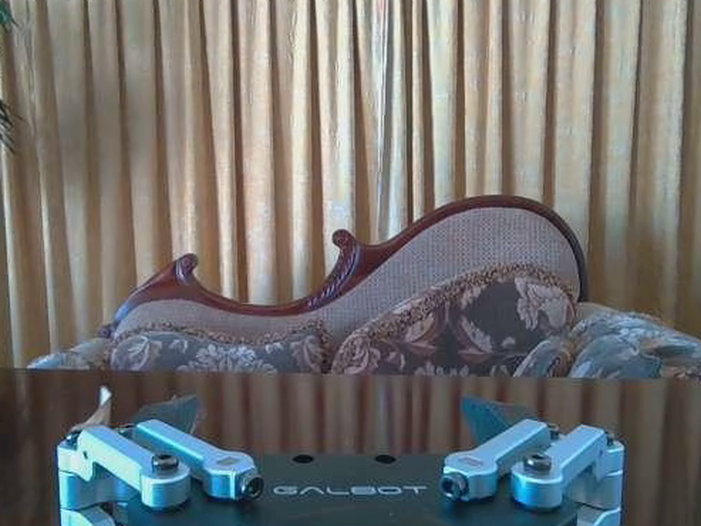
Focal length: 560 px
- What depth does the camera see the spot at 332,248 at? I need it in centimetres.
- 248.5 cm
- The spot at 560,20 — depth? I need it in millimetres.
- 2421 mm
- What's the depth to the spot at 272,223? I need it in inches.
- 97.7 in
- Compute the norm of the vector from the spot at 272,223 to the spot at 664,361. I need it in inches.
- 66.0 in
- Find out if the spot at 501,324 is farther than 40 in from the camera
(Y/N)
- Y
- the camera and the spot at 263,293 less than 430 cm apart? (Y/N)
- Y
